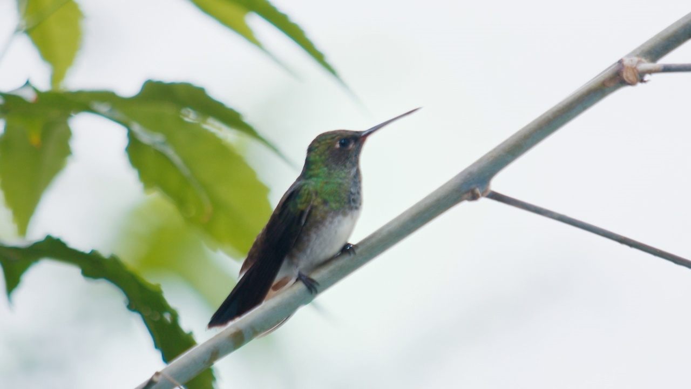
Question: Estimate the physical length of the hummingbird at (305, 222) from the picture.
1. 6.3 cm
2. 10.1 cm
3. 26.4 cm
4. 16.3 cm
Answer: 2

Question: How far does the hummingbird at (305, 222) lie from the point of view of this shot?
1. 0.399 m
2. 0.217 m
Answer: 1

